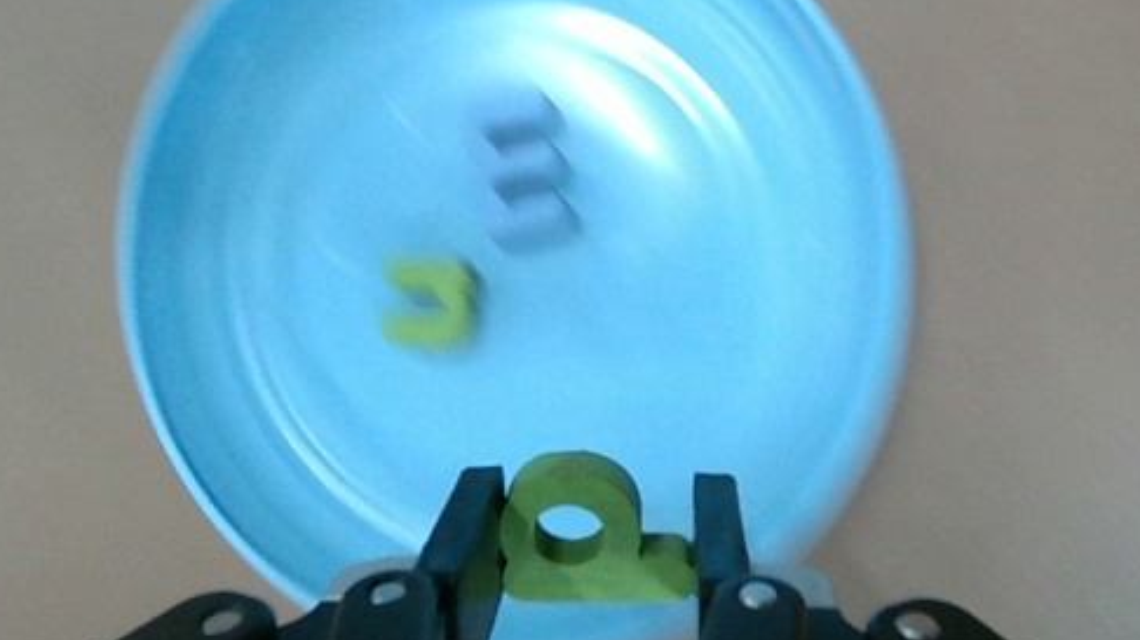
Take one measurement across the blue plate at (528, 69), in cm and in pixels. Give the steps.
Real size ≈ 19.9 cm
Opposite edges: (119, 249), (900, 184)
Apparent size = sqrt((900 - 119)^2 + (249 - 184)^2) = 784 px
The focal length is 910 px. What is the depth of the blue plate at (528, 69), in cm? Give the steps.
Depth = focal length * real size / apparent size = 910 * 19.9 / 784 = 23.1 cm
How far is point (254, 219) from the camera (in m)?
0.249
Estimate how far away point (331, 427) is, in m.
0.245
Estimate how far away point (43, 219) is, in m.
0.269
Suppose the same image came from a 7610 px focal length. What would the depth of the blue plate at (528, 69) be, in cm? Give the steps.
Depth = focal length * real size / apparent size = 7610 * 19.9 / 784 = 193.2 cm
